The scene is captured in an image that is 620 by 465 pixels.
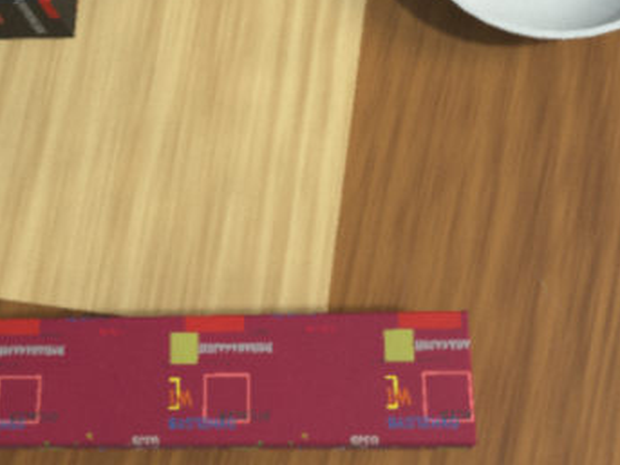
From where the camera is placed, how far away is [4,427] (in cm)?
38.5

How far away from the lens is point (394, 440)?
37.4 cm

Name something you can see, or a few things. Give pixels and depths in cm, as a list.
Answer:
- box [216,382]: 38.3 cm

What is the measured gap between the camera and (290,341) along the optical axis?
0.385m

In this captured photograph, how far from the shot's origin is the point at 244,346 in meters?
0.386

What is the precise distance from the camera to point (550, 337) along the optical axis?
420 mm
